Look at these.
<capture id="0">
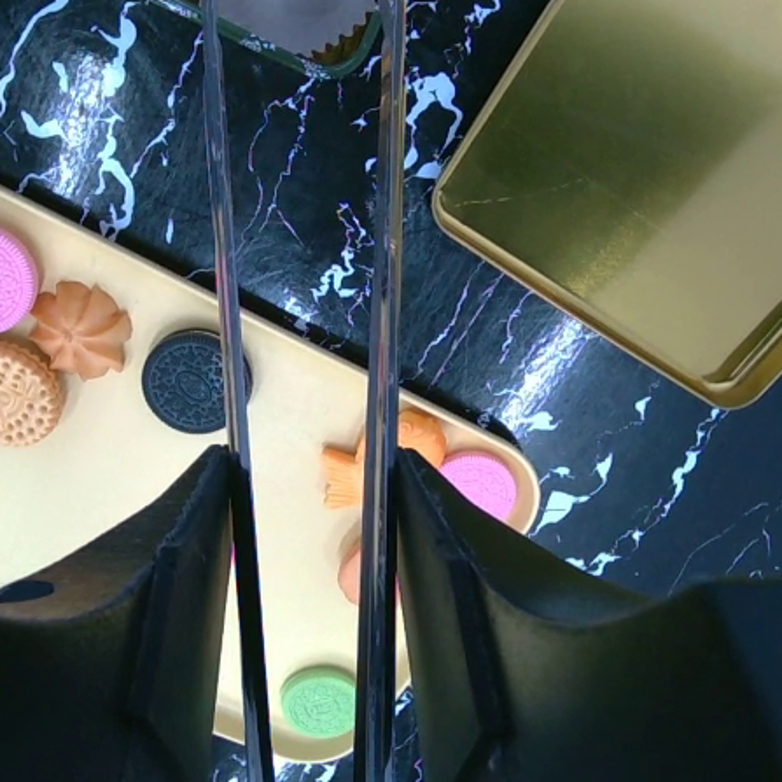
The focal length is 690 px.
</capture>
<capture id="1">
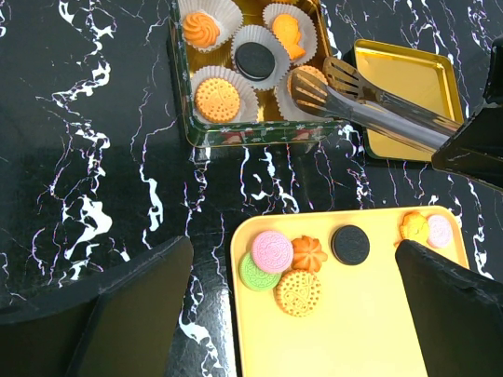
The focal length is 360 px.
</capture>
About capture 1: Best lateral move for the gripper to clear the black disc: left.
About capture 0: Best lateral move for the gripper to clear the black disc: right.
